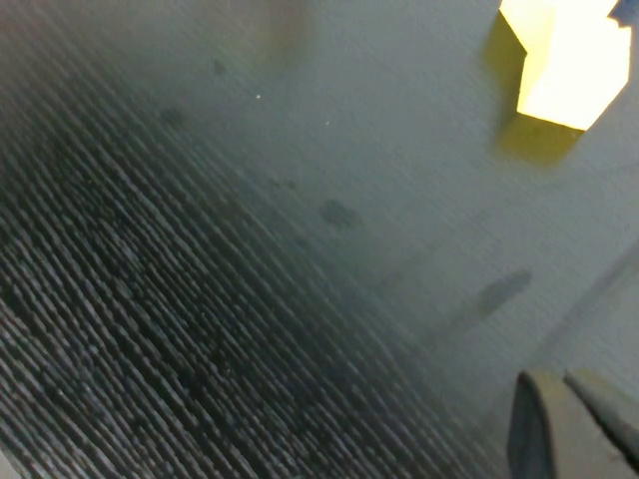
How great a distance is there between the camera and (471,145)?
28.5cm

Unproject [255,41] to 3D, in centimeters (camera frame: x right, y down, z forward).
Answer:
(-2.8, -10.1, 29.8)

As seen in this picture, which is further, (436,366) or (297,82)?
(297,82)

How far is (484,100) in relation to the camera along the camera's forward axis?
11.67 inches

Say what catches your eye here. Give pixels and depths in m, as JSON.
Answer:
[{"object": "yellow cube", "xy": [569, 59], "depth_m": 0.268}]

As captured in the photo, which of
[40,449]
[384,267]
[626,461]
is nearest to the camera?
[626,461]

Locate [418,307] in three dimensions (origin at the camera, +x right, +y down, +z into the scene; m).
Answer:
(0.044, 0.025, 0.248)

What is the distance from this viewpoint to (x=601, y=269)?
26.9cm

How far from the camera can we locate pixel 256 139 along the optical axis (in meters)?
0.268

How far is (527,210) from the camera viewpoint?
0.276 meters

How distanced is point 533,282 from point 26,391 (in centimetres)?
20.4

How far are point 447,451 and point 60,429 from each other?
0.448 feet

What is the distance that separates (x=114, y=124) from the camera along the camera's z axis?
0.858 ft

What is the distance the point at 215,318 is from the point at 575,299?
0.153 meters

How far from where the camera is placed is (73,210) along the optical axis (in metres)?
0.240

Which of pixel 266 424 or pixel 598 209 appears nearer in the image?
pixel 266 424

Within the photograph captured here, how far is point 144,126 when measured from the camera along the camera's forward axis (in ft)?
0.864

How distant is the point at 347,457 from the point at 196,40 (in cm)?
20.5
